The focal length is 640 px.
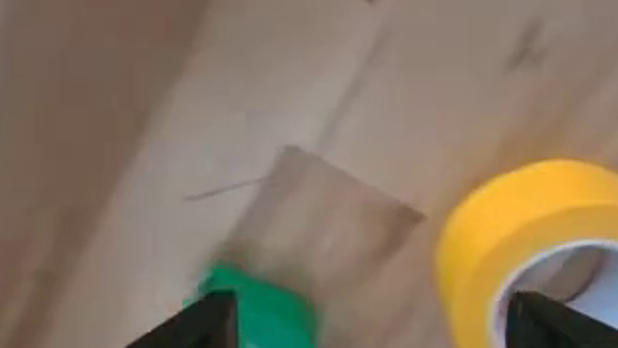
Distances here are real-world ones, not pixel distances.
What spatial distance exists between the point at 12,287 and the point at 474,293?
127mm

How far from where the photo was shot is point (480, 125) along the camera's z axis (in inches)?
6.48

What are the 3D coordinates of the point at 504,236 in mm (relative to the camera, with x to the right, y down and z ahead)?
(47, 15, 153)

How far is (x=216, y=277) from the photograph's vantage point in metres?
0.177

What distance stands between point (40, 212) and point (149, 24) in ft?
0.196

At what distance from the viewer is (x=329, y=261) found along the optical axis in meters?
0.181

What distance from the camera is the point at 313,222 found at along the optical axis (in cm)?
17.5

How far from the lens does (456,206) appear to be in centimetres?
17.5

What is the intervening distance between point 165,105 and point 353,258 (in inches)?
2.60

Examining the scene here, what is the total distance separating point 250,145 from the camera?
0.165 m

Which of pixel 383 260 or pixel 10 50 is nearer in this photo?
pixel 10 50

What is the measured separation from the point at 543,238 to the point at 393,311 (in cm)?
5.5

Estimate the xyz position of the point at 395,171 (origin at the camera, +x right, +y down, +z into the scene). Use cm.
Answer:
(2.3, -0.1, 16.9)

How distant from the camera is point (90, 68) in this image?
155 millimetres

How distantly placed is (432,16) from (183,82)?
0.061 metres

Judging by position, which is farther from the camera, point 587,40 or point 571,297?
point 571,297

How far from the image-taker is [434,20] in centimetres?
15.3

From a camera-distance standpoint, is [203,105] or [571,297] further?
[571,297]

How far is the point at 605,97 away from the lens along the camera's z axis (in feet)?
0.534

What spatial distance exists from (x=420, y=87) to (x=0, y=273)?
125 millimetres

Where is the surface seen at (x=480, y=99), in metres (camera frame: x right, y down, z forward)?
(0.043, -0.018, 0.162)
